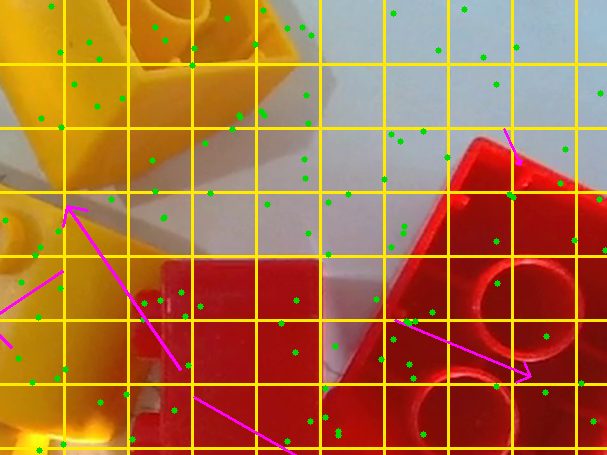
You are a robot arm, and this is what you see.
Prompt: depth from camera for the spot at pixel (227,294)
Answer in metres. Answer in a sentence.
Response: I'd say 0.078 m.

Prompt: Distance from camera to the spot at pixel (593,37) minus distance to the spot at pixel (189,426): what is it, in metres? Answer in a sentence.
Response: That's about 0.040 m.

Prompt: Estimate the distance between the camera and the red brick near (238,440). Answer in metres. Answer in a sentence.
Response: I'd say 0.075 m.

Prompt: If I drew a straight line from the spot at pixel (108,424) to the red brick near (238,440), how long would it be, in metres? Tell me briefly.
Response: Around 0.036 m, point to point.

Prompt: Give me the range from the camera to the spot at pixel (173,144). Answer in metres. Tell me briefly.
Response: About 0.110 m.

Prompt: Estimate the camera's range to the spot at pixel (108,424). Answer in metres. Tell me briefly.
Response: Roughly 0.102 m.

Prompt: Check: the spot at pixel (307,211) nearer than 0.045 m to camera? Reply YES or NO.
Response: NO

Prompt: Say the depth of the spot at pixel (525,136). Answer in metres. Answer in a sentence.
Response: It's roughly 0.113 m from the lens.

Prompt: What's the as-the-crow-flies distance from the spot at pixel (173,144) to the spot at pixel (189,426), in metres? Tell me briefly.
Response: Estimated: 0.050 m.

